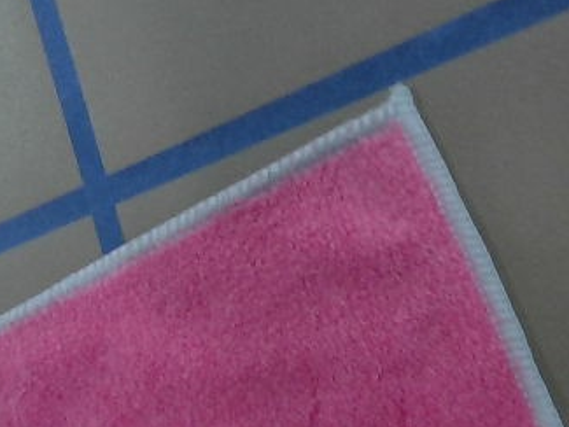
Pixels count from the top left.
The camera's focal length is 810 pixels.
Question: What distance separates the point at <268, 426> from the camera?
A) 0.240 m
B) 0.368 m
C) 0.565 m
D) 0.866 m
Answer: A)

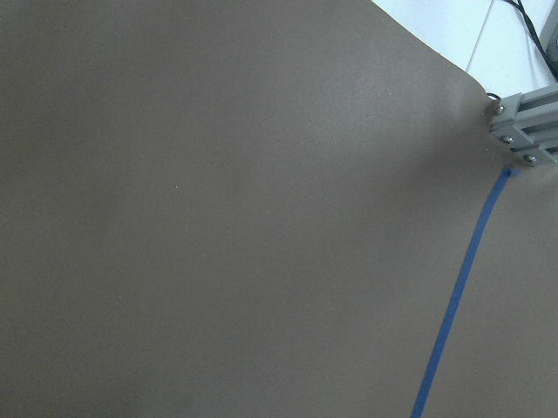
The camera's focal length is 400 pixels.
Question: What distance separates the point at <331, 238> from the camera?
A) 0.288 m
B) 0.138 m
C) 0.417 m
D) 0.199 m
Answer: A)

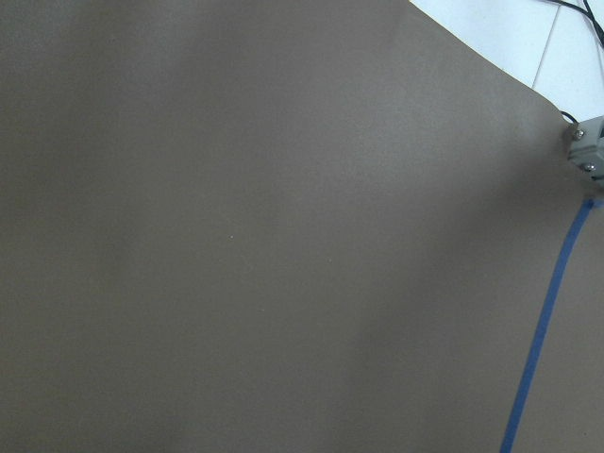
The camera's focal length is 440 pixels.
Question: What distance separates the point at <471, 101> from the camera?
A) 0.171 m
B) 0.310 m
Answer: B)

